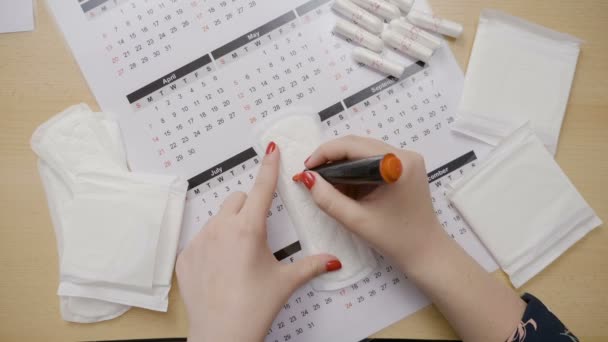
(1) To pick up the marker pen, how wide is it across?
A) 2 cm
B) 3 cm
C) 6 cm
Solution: A
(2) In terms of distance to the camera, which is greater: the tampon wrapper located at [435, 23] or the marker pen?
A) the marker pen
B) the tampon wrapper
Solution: B
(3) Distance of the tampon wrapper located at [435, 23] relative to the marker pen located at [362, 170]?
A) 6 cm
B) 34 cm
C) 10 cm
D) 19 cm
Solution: D
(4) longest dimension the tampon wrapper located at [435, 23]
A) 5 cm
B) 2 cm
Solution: A
